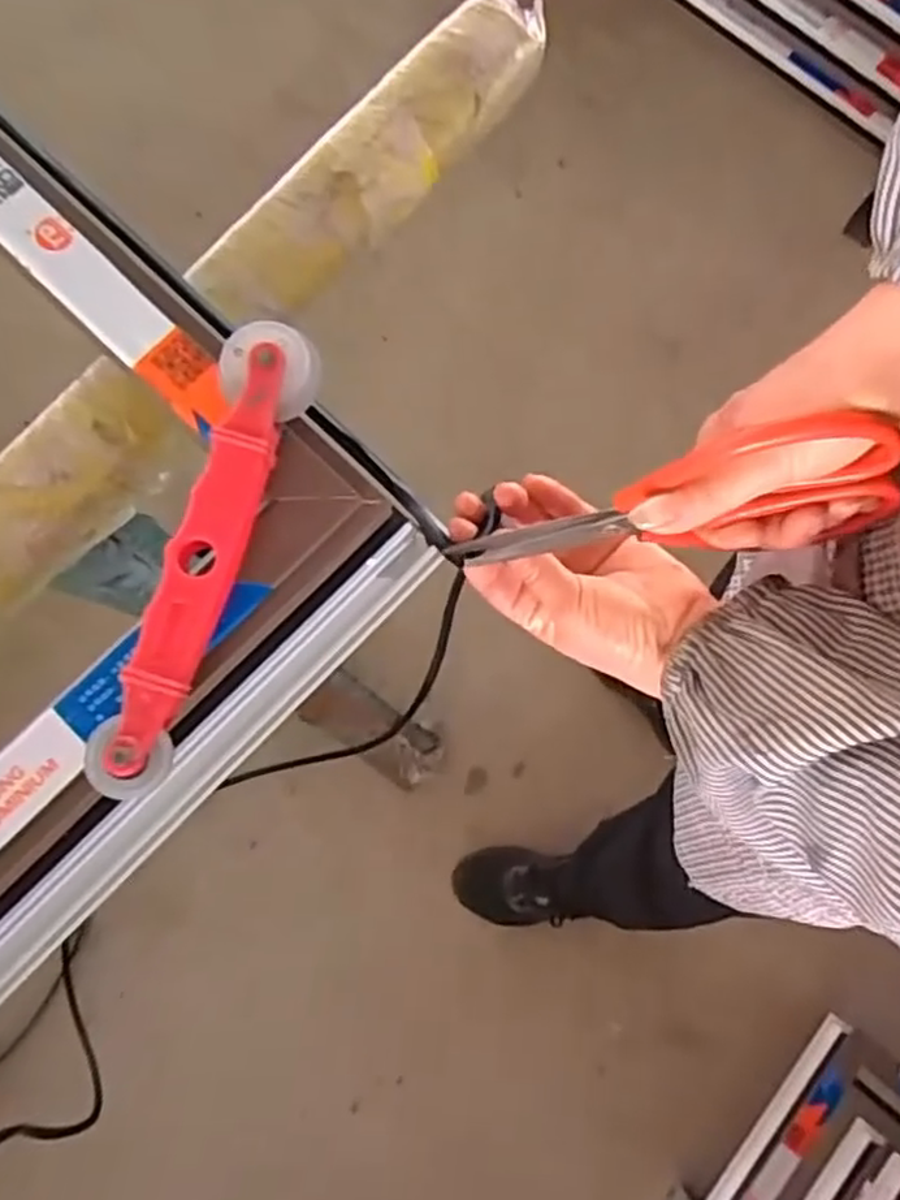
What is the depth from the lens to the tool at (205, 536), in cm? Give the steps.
Opposite edges: (284, 324), (121, 799)
True size parallel to the image plane ≈ 20.2 cm
Size in pixels = √((284 − 121)² + (799 − 324)²) = 502 px
Focal length ≈ 840 px
Depth = focal length × true size ÷ size in pixels = 840 × 20.2 ÷ 502 = 33.8 cm
